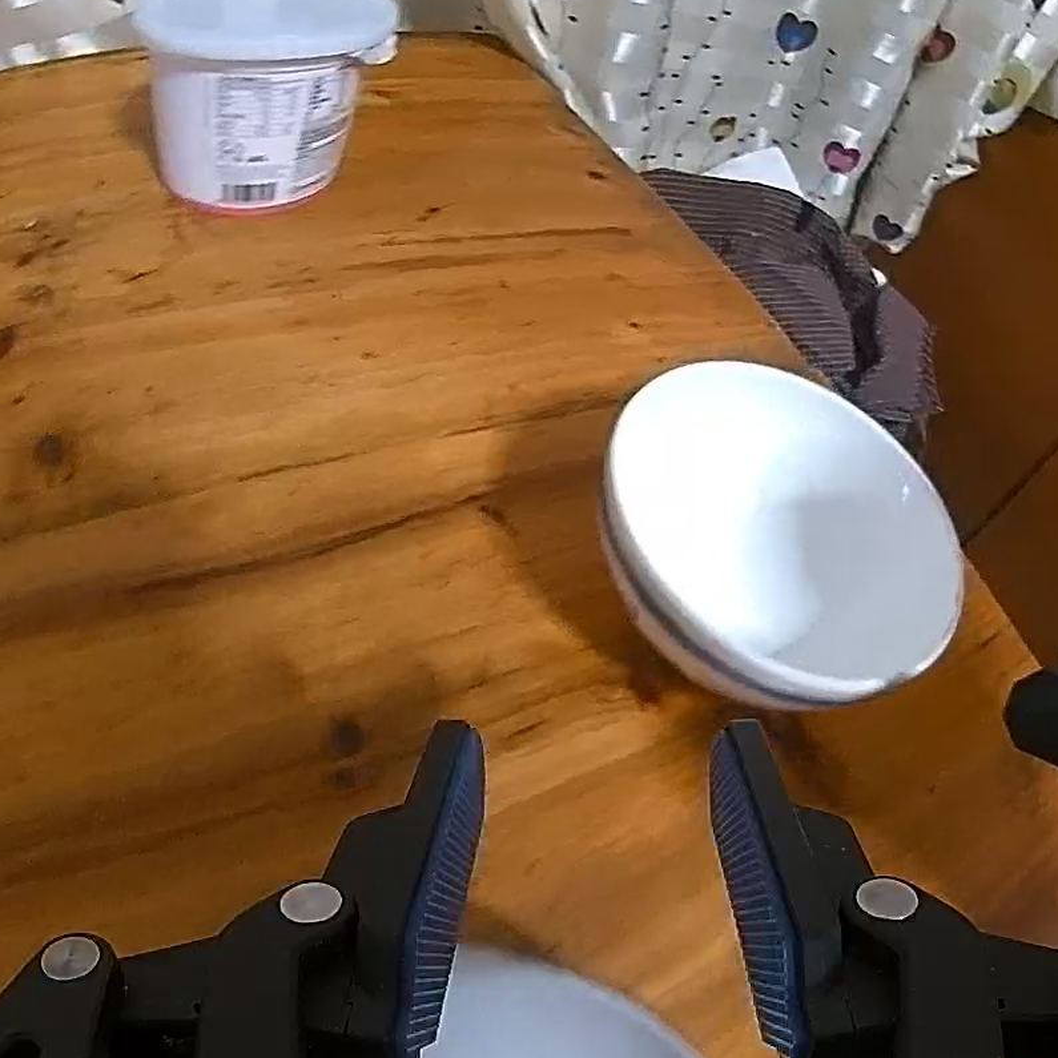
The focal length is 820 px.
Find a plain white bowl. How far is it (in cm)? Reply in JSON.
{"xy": [777, 525], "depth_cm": 26.4}
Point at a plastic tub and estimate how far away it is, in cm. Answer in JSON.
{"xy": [260, 56], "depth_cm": 25.5}
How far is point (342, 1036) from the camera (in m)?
0.065
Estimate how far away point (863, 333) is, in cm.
72.0
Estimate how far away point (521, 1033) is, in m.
0.138
